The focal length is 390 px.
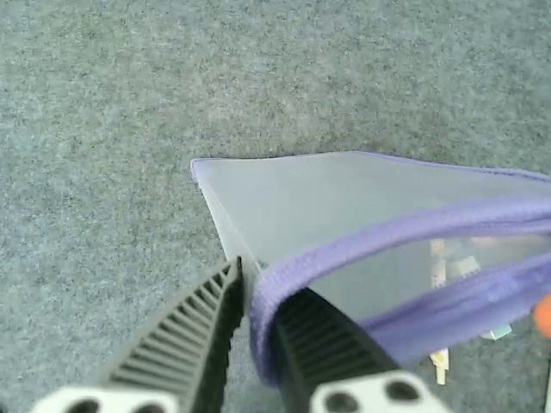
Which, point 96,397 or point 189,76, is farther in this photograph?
point 189,76

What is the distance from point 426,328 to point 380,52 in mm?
239

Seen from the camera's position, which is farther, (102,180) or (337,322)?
(102,180)

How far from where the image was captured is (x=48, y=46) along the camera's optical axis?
283 mm

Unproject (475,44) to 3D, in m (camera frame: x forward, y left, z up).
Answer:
(0.319, -0.168, 0.128)

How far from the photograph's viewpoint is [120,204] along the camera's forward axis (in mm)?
273

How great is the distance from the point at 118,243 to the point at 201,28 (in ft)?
0.563

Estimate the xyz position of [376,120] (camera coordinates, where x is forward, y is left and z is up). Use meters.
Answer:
(0.307, -0.085, 0.064)

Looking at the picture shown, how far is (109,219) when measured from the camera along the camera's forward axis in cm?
27.0

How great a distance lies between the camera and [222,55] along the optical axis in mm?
301

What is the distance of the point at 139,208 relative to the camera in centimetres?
27.4

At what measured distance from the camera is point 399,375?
3.01 inches

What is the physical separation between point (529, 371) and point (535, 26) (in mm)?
275

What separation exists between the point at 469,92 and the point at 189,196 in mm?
235

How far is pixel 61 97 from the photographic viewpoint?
280 mm

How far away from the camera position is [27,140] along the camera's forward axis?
27.3 centimetres
